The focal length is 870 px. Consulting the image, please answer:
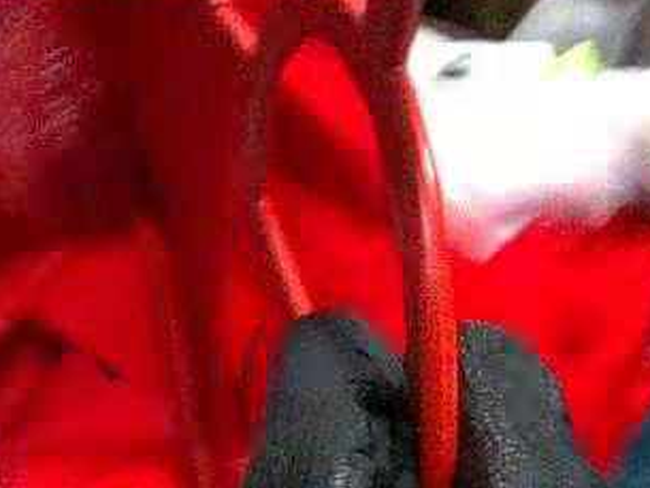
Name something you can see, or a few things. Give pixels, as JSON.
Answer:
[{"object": "red hanger", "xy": [408, 203]}]

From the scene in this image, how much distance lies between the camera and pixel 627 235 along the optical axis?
0.227 m

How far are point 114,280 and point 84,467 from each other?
2.14 inches

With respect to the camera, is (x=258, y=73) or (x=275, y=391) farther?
(x=258, y=73)

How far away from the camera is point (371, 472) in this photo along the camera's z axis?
6.3 centimetres

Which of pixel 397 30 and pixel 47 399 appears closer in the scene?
pixel 397 30

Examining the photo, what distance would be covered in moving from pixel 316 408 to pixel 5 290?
7.99 inches

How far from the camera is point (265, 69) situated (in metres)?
0.132

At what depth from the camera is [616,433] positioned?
203mm

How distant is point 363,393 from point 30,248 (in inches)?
7.90

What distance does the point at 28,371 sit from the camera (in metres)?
0.256

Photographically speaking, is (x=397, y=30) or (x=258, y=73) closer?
(x=397, y=30)

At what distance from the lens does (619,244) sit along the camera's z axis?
0.225 metres

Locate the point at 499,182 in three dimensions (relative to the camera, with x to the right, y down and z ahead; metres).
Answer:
(0.047, -0.016, 0.231)

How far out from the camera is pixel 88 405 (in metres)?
0.242

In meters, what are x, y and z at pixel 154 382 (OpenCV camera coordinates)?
(-0.049, 0.040, 0.243)

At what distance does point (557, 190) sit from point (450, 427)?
172 millimetres

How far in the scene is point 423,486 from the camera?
0.068 m
